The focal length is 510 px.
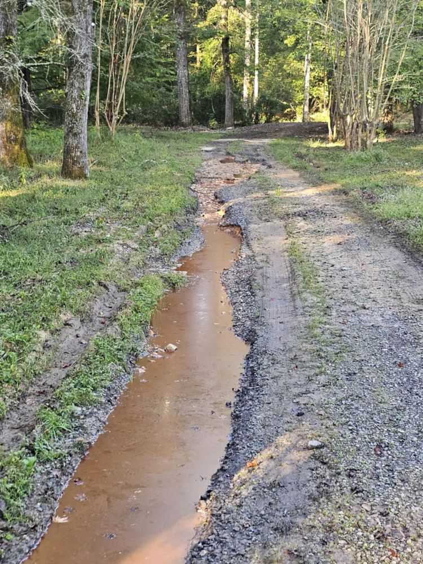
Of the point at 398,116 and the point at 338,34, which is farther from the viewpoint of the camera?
the point at 398,116

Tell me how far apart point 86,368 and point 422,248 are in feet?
18.9

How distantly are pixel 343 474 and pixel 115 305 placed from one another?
3828 mm

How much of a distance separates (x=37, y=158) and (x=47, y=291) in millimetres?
8489

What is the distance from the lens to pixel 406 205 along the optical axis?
10320 millimetres

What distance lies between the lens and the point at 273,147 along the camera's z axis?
2102 cm

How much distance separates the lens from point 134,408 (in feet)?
15.8

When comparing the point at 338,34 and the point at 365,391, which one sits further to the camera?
the point at 338,34

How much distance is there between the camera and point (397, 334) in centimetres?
558

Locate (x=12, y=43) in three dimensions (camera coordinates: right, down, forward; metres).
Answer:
(-4.22, -5.04, 10.74)

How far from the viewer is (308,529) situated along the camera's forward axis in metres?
3.13

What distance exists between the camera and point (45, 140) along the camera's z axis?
53.8 feet

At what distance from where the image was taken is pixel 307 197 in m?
12.3

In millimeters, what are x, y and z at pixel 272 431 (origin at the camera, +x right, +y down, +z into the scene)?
(494, 1220, 4141)

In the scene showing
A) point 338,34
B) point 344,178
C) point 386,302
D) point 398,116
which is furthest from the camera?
point 398,116

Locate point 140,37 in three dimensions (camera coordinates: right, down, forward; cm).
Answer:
(-265, -908, 1888)

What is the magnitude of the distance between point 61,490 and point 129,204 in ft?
23.9

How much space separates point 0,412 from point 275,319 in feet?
10.7

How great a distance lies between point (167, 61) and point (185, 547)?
86.1 feet

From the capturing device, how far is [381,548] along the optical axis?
2967mm

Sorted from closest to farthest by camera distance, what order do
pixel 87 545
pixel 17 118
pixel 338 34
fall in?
1. pixel 87 545
2. pixel 17 118
3. pixel 338 34

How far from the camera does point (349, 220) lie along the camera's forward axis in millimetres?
10172

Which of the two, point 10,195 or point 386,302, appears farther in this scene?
point 10,195
